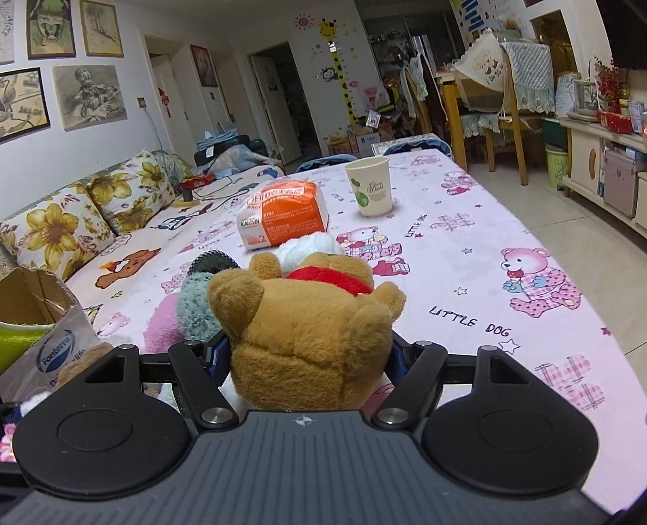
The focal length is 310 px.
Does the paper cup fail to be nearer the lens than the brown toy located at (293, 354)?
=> yes
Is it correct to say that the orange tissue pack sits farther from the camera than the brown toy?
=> yes
